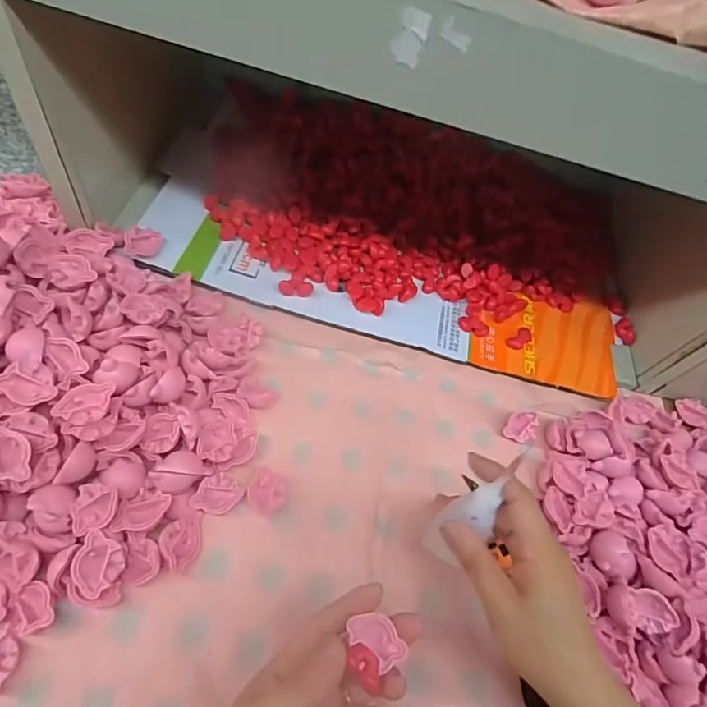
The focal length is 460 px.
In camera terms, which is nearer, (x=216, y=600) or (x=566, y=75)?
(x=566, y=75)

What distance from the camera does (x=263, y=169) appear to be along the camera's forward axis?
482 millimetres

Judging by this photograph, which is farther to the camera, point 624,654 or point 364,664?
point 624,654

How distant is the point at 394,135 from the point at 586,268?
277 mm

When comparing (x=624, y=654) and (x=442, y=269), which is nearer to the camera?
(x=624, y=654)

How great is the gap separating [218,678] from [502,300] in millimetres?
394

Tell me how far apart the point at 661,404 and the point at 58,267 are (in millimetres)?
570

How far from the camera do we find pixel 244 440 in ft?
1.188

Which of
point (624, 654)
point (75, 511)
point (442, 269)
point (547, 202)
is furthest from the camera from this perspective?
point (547, 202)

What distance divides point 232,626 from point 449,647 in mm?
154

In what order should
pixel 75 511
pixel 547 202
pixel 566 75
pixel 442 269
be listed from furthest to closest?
pixel 547 202 → pixel 442 269 → pixel 75 511 → pixel 566 75

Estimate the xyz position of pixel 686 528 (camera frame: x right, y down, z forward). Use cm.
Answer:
(27.0, 14.1, 36.6)

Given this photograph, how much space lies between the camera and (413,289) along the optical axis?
0.455m

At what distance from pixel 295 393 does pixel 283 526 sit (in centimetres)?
10.7

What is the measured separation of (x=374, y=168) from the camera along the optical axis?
515 mm

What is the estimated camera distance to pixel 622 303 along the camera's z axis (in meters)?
0.517

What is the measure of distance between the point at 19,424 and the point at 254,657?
21.1 cm

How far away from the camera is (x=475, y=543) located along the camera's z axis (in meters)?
0.286

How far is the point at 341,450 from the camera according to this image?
38.1 cm

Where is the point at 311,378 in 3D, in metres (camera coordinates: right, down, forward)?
(-0.037, 0.022, 0.405)

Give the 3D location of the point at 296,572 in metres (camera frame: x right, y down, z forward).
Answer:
(-0.041, 0.159, 0.336)

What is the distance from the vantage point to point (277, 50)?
25.0 centimetres

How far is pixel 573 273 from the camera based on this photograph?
0.496 m
